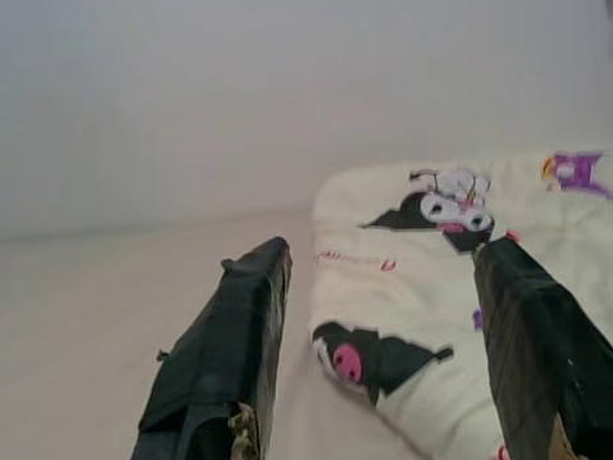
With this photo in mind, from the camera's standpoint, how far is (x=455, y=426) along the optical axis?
45.2cm

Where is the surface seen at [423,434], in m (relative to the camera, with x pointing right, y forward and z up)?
(0.106, 0.485, -0.185)

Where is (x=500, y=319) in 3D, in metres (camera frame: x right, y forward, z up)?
(0.033, 0.089, -0.015)

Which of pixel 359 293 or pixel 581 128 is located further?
pixel 581 128

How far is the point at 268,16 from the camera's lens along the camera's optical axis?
0.88m

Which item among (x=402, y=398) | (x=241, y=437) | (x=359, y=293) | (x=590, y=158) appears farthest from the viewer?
(x=590, y=158)

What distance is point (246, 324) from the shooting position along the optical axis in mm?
75

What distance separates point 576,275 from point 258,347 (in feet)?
2.20

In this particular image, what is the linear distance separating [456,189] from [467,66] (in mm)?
218

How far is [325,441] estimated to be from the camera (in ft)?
1.84

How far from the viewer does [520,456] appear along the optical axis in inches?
3.19

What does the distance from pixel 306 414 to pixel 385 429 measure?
0.298ft

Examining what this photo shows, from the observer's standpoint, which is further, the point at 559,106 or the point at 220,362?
the point at 559,106

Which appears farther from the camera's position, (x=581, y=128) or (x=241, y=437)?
(x=581, y=128)

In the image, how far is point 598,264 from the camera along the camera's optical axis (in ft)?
2.16

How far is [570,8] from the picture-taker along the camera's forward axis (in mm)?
827

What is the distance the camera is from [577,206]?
78.5cm

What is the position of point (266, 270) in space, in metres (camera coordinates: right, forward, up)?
(-0.007, 0.088, -0.007)

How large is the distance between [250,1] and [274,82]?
14.1 cm

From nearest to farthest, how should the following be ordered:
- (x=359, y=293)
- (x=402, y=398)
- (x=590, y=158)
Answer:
(x=402, y=398) < (x=359, y=293) < (x=590, y=158)

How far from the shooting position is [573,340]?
0.07 meters

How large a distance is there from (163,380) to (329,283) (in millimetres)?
660

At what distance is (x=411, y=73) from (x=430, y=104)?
2.62 inches
